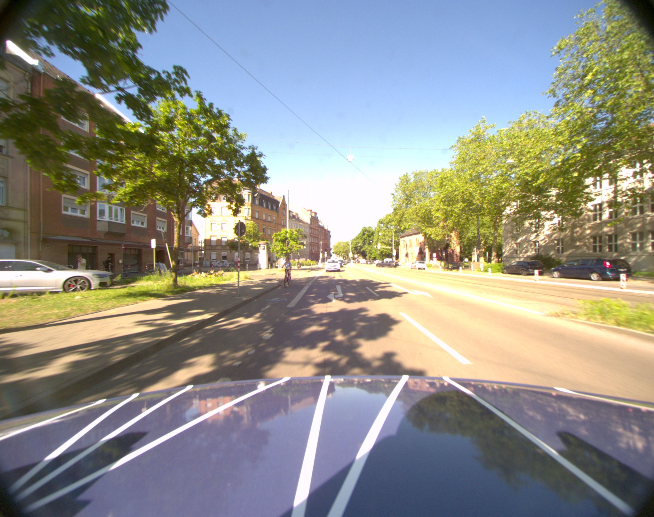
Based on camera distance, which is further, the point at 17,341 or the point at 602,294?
the point at 602,294

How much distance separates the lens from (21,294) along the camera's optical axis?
27.6 feet

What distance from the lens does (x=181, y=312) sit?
6.78m

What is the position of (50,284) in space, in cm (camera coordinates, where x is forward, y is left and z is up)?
(879, 1065, -89)

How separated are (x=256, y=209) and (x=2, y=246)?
4148 centimetres

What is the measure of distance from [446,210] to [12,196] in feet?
125

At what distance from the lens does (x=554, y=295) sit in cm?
919

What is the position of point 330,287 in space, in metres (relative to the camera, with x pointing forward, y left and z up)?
(12.92, -0.15, -1.50)

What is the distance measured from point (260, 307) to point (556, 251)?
38.7 meters

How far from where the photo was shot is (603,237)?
2469 centimetres

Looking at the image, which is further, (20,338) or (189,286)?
(189,286)

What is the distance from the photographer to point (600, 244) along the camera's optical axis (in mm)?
25076

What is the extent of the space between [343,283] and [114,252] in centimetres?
2526

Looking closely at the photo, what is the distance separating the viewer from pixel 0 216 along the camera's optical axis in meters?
15.9

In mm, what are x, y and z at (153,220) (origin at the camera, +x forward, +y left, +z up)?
(29084, 22191, 5149)

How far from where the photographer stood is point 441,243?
169ft

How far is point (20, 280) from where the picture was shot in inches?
332

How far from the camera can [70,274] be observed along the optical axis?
9.26 metres

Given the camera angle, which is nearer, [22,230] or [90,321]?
[90,321]

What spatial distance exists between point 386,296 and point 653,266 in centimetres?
2904

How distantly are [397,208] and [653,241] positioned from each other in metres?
32.4

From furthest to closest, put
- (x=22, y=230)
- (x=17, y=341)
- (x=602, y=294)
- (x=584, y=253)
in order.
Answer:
(x=584, y=253)
(x=22, y=230)
(x=602, y=294)
(x=17, y=341)

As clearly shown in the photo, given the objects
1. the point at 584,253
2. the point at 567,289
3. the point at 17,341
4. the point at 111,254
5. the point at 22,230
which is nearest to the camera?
the point at 17,341
